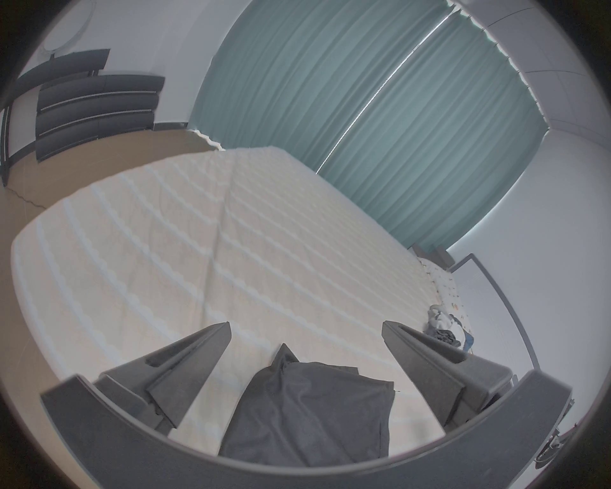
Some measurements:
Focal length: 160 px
**The spot at (334, 299) or the spot at (349, 148): which one is farther away from the camera?**
The spot at (349, 148), I'd say.

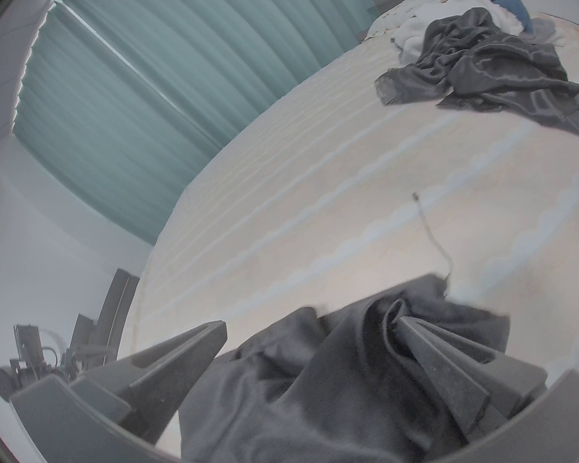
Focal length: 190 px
**The spot at (202, 99) or the spot at (150, 182): which one is farther away from the camera?**
The spot at (150, 182), I'd say.

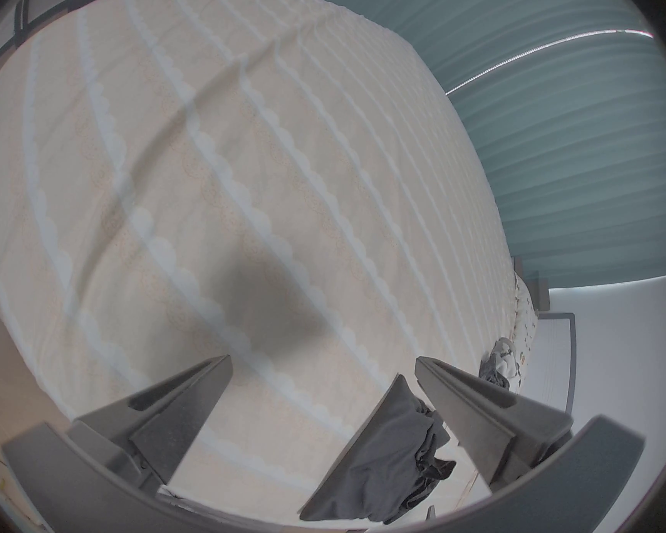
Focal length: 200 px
**The spot at (405, 88) or the spot at (297, 284): which one is farther away from the camera?**
The spot at (405, 88), I'd say.

